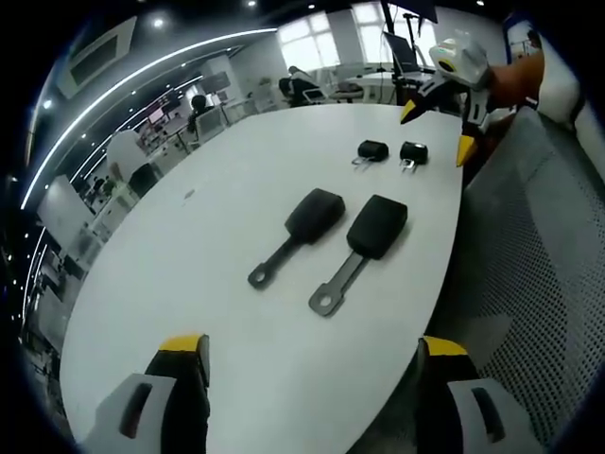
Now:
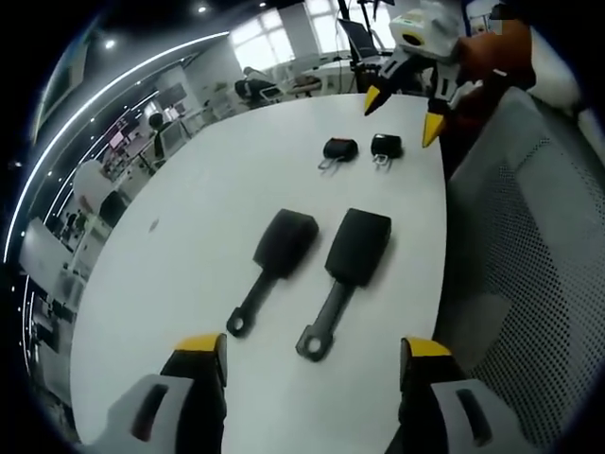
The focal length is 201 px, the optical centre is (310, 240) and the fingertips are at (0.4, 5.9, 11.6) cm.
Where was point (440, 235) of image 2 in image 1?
[450, 230]
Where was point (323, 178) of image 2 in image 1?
[355, 172]
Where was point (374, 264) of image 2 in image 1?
[390, 242]
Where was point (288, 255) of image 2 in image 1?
[316, 225]
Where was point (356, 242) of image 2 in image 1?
[376, 221]
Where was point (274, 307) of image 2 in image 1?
[296, 267]
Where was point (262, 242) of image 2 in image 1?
[294, 212]
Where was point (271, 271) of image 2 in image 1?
[298, 237]
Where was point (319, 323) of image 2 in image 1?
[332, 283]
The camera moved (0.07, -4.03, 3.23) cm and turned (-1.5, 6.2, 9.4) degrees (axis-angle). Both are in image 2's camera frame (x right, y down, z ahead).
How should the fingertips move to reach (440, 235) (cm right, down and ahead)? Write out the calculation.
Same point in image 1: (450, 230)
Lens distortion: too large to triangulate
Depth by eye ≈ 19.7 cm
Right of the camera ≈ 14.9 cm
Down from the camera ≈ -0.5 cm
From the fingertips = (right, down, depth) − fingertips = (14.9, -0.5, 19.7) − (0.4, 5.9, 11.6) = (14.5, -6.4, 8.1) cm
Would closing now pinch that exact spot? no
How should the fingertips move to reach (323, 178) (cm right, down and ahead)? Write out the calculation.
Same point in image 1: (355, 172)
Lens distortion: too large to triangulate
Depth by eye ≈ 29.9 cm
Right of the camera ≈ 2.1 cm
Down from the camera ≈ -9.6 cm
From the fingertips = (right, down, depth) − fingertips = (2.1, -9.6, 29.9) − (0.4, 5.9, 11.6) = (1.7, -15.5, 18.3) cm
Would closing now pinch that exact spot? no
